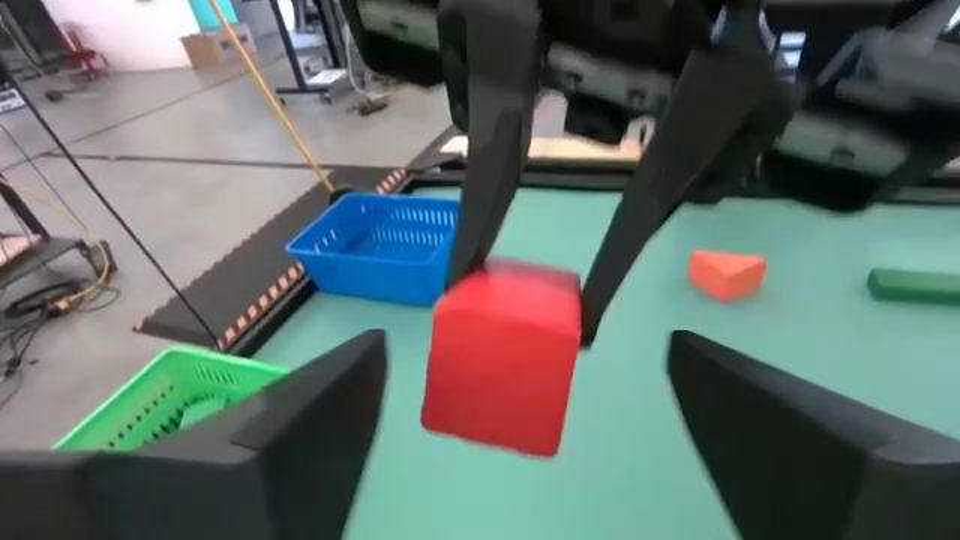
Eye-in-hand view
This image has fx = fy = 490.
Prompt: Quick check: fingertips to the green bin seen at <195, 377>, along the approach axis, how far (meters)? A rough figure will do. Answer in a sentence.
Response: The fingertips would come level with the green bin seen at <195, 377> after a forward move of 0.22 meters.

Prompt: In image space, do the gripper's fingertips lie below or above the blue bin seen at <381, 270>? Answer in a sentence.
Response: In the image, the gripper's fingertips are below the blue bin seen at <381, 270>.

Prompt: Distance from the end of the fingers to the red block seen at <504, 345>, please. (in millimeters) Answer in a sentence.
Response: The straight-line distance between the gripper tips and the red block seen at <504, 345> is 8 millimeters.

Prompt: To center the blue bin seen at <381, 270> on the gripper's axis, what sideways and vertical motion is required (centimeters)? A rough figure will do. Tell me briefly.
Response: The gripper should go 10 centimeters left and 9 centimeters down.

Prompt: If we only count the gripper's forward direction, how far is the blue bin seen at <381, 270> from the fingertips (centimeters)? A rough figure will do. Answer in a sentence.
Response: Projected onto the approach axis, the distance from the fingertips to the blue bin seen at <381, 270> comes to 31 centimeters.

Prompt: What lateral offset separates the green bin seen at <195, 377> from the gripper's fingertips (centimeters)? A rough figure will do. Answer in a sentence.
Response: Measured left/right from the fingertips, the green bin seen at <195, 377> sits 23 centimeters left.

